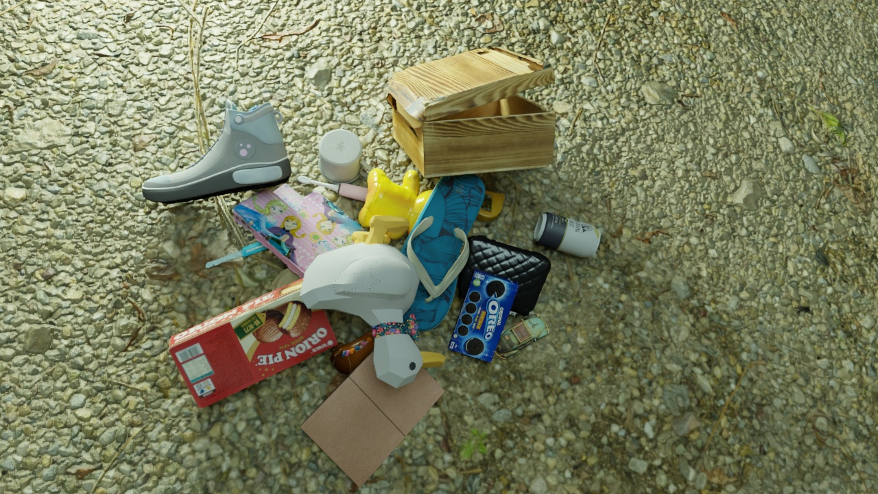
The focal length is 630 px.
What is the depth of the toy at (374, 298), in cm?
100.1
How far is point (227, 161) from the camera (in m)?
1.04
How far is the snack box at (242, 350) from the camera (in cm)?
100.7
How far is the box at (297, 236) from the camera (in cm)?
111.7
